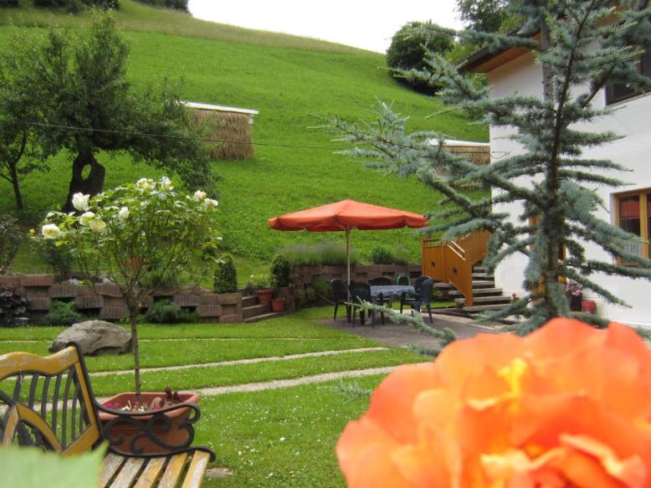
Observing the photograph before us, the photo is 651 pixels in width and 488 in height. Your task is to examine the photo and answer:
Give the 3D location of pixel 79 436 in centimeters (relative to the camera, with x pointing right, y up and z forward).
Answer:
(-156, -122, 358)

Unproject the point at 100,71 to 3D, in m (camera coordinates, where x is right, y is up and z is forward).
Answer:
(-6.97, 5.34, 17.84)

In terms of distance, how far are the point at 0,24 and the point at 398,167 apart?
4565 centimetres

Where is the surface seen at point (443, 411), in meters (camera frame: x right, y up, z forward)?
(0.07, -0.10, 0.34)

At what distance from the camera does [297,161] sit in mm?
28488

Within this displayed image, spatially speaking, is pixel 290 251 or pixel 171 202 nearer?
pixel 171 202

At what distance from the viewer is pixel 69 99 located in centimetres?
1735

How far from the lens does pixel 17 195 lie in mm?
19227

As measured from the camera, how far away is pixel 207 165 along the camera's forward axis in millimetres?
18970

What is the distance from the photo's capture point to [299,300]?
16134mm

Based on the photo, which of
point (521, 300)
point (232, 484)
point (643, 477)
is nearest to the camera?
point (643, 477)

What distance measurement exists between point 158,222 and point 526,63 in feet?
37.3

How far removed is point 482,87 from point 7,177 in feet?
66.6

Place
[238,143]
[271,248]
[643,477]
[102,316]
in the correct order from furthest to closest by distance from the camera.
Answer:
[238,143]
[271,248]
[102,316]
[643,477]

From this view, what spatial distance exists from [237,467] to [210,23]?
178 ft

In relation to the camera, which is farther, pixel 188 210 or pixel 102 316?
pixel 102 316

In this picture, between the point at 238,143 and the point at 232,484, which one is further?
the point at 238,143

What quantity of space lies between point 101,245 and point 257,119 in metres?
28.8

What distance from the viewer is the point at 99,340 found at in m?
9.62

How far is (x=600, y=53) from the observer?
295 cm

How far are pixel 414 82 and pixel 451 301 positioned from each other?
45.2 feet

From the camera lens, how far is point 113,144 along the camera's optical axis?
1819 cm

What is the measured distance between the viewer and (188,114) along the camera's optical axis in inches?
764
